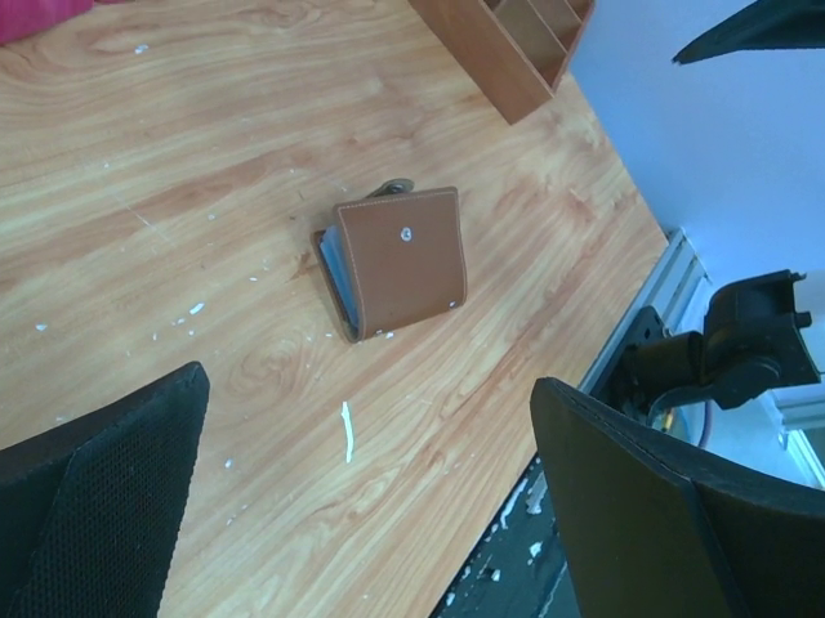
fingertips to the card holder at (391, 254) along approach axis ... 17 centimeters
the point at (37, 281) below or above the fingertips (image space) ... above
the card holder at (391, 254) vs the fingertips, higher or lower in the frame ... higher
